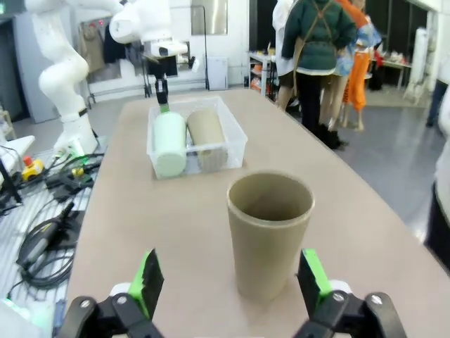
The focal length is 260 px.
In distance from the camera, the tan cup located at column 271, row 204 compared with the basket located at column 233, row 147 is closer.
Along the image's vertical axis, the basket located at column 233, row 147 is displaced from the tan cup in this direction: up.
